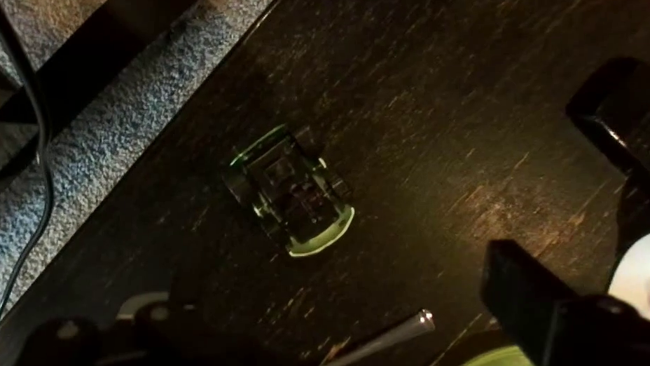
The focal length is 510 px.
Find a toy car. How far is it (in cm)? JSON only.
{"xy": [294, 196], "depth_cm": 35.1}
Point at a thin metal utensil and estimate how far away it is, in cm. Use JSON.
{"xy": [375, 346], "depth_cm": 38.8}
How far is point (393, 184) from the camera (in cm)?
37.5
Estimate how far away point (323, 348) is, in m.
0.39
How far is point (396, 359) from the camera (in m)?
0.39
